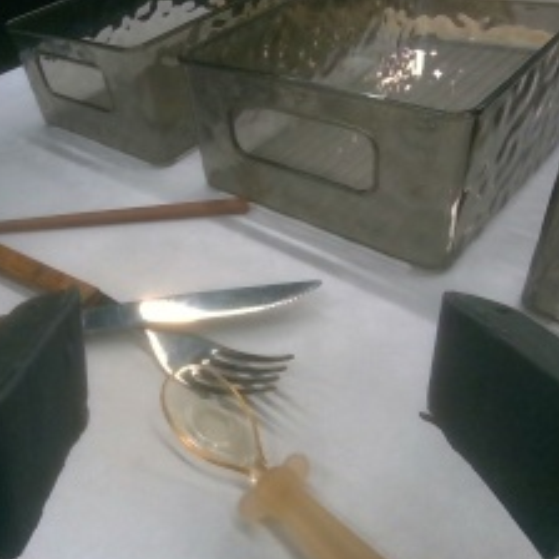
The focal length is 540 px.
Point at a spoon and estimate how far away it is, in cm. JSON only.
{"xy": [210, 418], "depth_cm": 20.5}
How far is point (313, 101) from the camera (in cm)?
22.9
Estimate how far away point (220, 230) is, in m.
0.291
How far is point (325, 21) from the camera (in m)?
0.352
